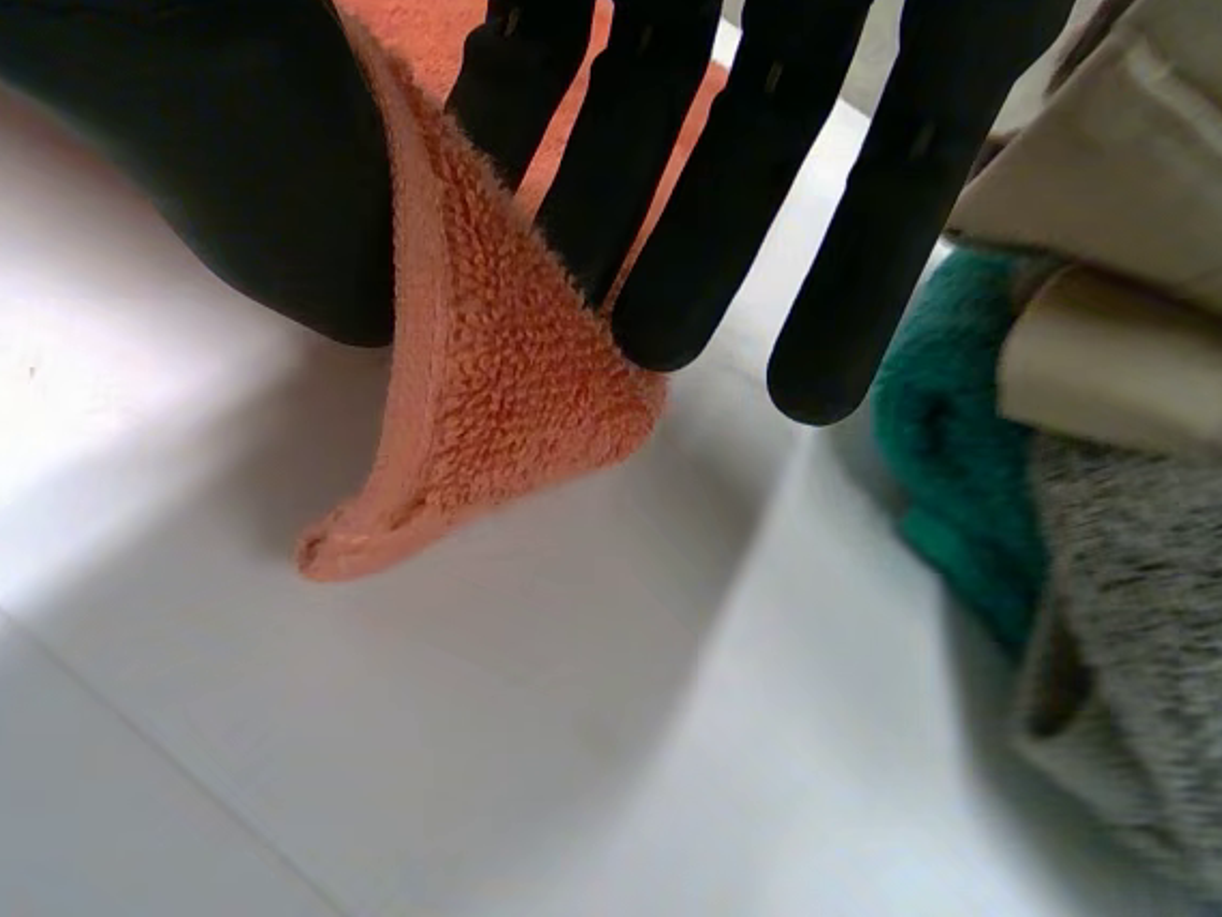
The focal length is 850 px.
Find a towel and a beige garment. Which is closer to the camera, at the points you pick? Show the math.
Towel: at (958, 460), depth ≈ 17.5 cm
Beige garment: at (1111, 364), depth ≈ 13.7 cm
Comparison: 13.7 < 17.5
Closer: beige garment
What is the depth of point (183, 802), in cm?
10.0
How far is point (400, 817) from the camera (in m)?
0.110
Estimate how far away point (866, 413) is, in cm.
21.8
